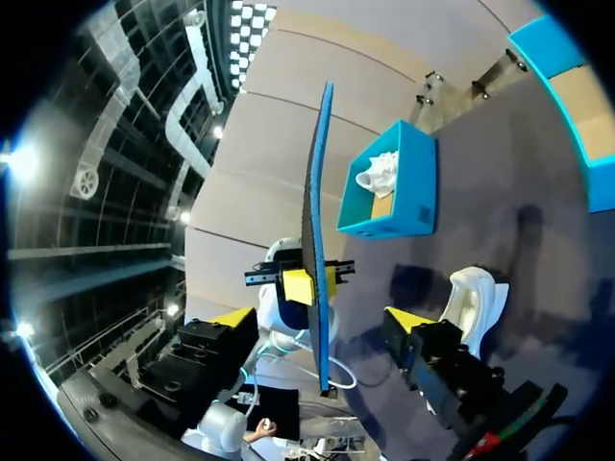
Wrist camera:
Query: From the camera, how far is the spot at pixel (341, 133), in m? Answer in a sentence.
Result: That's 1.84 m.
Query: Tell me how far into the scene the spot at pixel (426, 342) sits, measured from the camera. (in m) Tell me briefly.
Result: Depth: 0.07 m.
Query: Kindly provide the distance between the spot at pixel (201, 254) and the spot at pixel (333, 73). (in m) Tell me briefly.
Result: roughly 2.18 m
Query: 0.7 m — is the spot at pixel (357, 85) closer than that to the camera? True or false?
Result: false
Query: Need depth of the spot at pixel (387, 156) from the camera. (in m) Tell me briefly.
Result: Depth: 0.58 m.
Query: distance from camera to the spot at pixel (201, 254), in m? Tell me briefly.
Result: About 1.59 m from the camera.
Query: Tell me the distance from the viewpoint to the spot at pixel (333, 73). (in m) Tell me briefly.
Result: About 1.56 m.
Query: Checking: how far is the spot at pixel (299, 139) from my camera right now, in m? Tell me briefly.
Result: Roughly 1.79 m.
